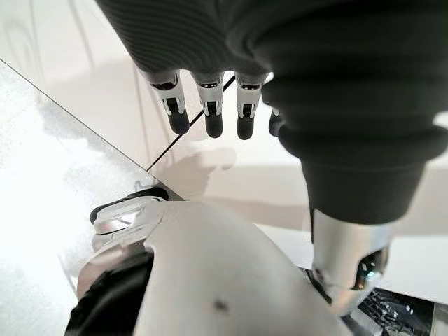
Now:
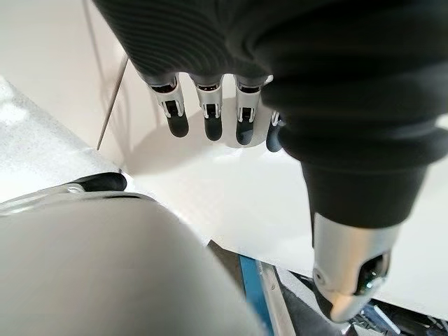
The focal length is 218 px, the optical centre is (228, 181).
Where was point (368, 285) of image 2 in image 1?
on the gripper
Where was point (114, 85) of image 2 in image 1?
hidden
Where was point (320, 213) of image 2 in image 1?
on the gripper
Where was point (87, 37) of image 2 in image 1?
hidden
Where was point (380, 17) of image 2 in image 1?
on the gripper
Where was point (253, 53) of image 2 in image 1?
on the gripper
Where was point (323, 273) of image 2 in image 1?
on the gripper
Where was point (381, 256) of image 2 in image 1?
on the gripper
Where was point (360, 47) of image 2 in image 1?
on the gripper
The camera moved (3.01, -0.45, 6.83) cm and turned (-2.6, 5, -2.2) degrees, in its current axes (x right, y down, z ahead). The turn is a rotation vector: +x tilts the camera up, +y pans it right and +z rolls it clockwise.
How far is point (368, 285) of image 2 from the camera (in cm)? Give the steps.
In image 1: it moves with the camera, so can't triangulate
Depth by eye: about 8.5 cm
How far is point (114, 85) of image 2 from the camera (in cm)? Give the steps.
In image 1: hidden, so can't triangulate
Depth by eye: about 24.4 cm
